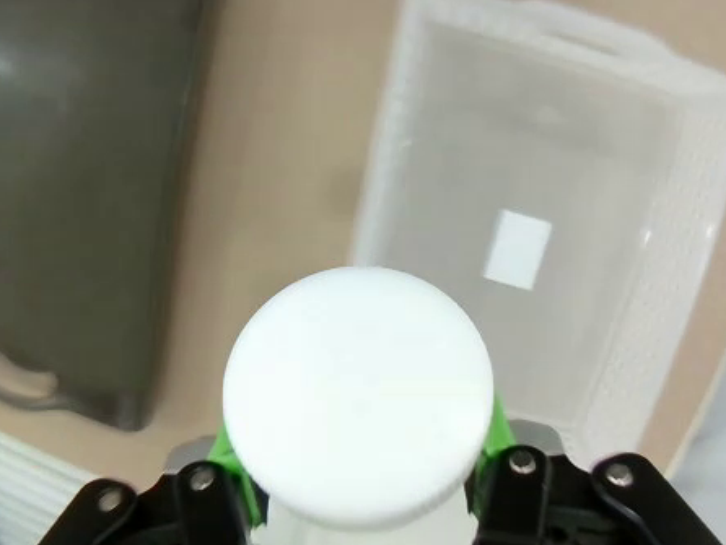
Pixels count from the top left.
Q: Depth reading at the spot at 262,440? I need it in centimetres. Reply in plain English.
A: In this image, the depth of the spot at 262,440 is roughly 10.9 centimeters.
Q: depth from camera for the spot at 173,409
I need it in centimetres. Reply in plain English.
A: Measured from the camera, the spot at 173,409 is 47.2 centimeters away.
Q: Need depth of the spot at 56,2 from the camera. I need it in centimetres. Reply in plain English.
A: The spot at 56,2 is at a depth of 37.6 centimeters.
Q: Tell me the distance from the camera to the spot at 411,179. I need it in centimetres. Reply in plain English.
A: Seen from the camera, the spot at 411,179 lies at a depth of 39.9 centimeters.
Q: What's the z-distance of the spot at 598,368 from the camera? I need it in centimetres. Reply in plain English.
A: Looking through the camera, the spot at 598,368 is about 42.7 centimeters away.
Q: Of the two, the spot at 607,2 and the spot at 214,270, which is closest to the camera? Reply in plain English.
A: Comparing the spot at 607,2 and the spot at 214,270, the smaller distance from the camera belongs to the spot at 607,2.
